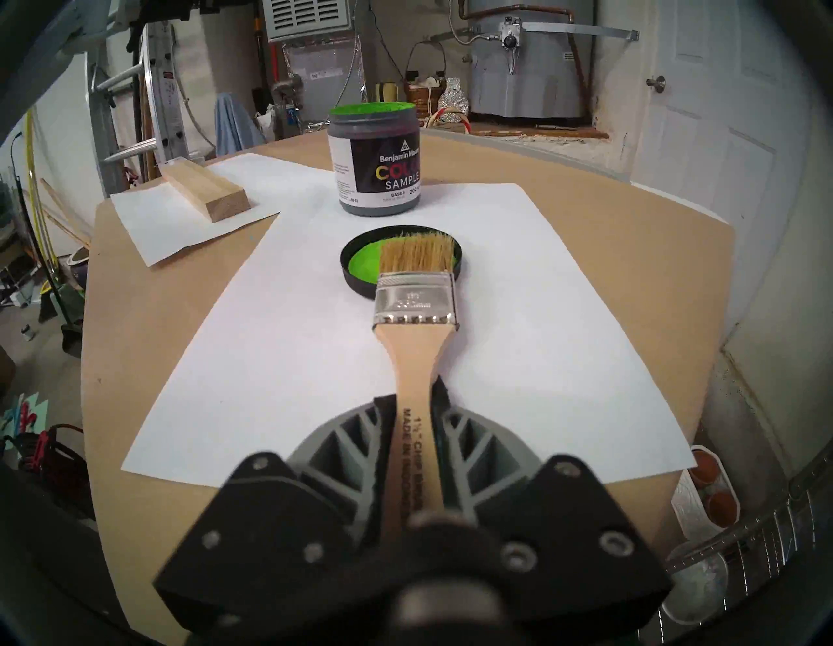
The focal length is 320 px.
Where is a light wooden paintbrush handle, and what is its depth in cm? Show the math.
Position in the image: (415, 346)
Endpoints: (415, 323), (415, 511)
Apparent size = 511 - 323 = 188 px
Real size ≈ 6.7 cm
Depth = focal length * real size / apparent size = 320 * 6.7 / 188 = 11.4 cm
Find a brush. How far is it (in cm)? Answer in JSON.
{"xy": [415, 319], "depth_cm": 13.0}
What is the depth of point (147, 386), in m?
0.131
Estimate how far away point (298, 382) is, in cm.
13.2
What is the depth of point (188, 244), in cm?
23.0
